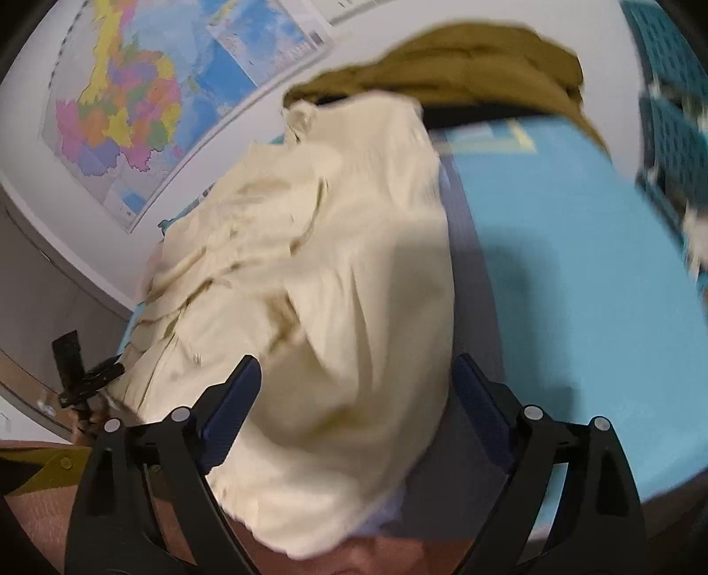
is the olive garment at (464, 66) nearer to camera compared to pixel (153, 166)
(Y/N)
Y
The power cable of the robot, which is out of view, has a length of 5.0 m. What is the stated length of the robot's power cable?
The stated length of the power cable is 5.0 m.
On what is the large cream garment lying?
On the blue and dark grey surface.
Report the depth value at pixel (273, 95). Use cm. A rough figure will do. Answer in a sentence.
The depth is 41 centimeters.
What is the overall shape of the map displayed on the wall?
The map is rectangular.
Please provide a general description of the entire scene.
A cream-coloured garment is spread across a blue and dark grey surface, with a crumpled brownish-olive cloth lying beyond it. A colourful map hangs on the pale wall, and teal openwork baskets are visible at the right edge. Two black gripper fingers extend into the foreground, and another black gripper appears at the left.
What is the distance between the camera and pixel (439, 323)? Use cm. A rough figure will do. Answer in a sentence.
Its depth is about 14 centimeters.
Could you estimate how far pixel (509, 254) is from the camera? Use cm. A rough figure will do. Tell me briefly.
About 15 centimeters from the camera.
